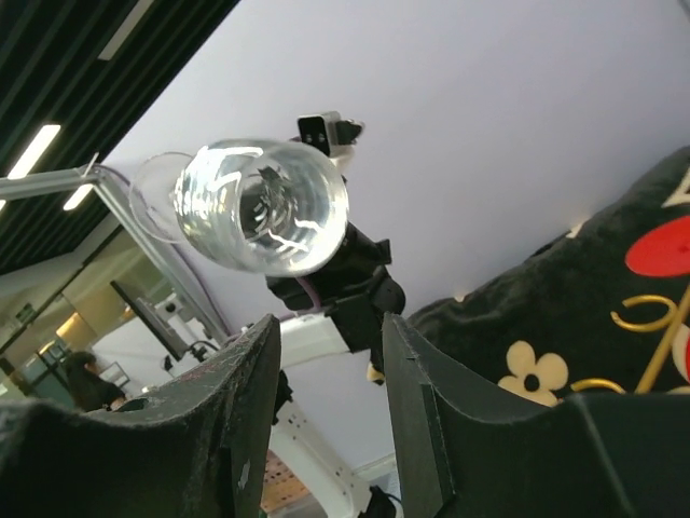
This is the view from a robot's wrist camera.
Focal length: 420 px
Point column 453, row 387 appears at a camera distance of 8.2 centimeters.
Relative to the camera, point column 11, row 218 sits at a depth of 319.1 centimeters.
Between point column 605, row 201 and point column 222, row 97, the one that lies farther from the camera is point column 222, row 97.
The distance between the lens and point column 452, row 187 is 74.0 centimeters.
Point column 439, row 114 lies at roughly 70.8 centimeters from the camera.
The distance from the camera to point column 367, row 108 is 74.0 centimeters.
